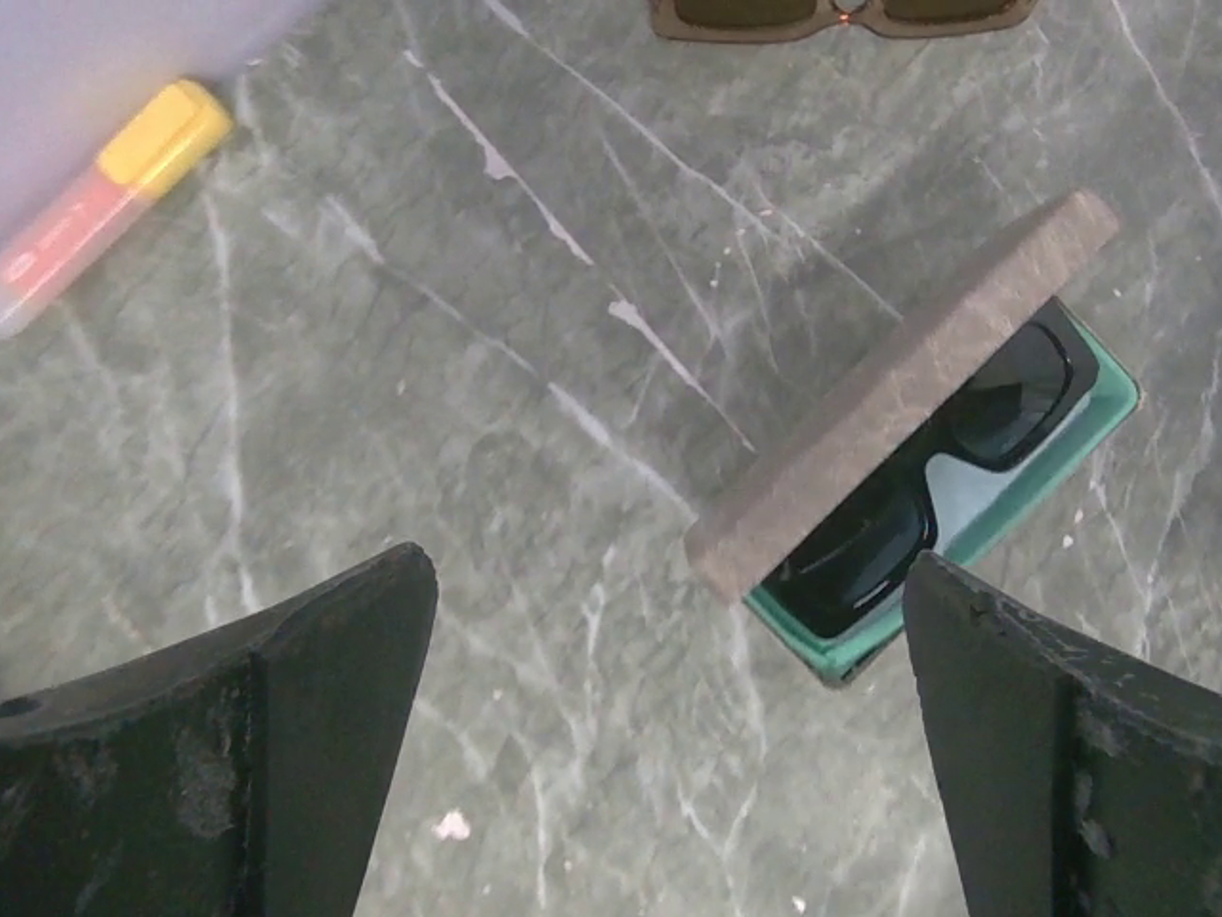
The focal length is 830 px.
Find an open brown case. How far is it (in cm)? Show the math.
Pixel: (904, 392)
Edge pixels: (700, 575), (1094, 195)
Size in the image = √((1094 − 700)² + (575 − 195)²) = 547 px
Real size ≈ 15.5 cm
Distance = focal length × real size ÷ size in the image = 830 × 15.5 ÷ 547 = 23.5 cm
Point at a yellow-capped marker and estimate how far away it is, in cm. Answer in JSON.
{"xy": [94, 201], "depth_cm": 29.7}
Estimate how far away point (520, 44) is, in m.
0.312
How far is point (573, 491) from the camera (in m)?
0.314
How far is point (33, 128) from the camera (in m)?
0.277
